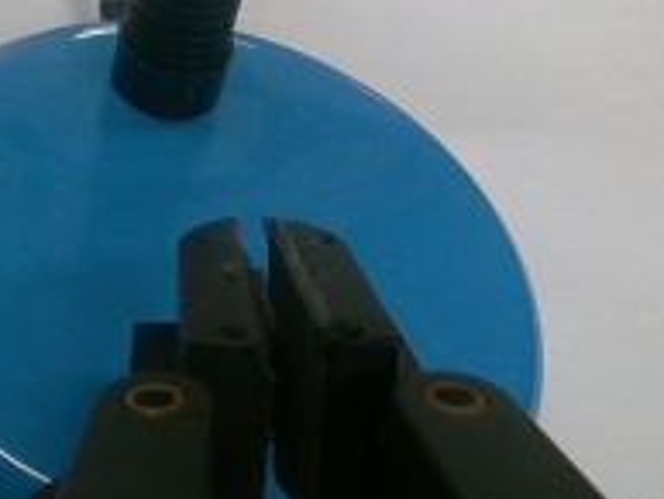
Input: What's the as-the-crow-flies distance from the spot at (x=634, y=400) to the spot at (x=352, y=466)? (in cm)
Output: 12.3cm
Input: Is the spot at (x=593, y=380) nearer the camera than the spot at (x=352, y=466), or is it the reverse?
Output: the spot at (x=352, y=466)
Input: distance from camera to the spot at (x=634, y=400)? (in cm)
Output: 18.5cm
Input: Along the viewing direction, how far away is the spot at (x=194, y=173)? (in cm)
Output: 14.7cm
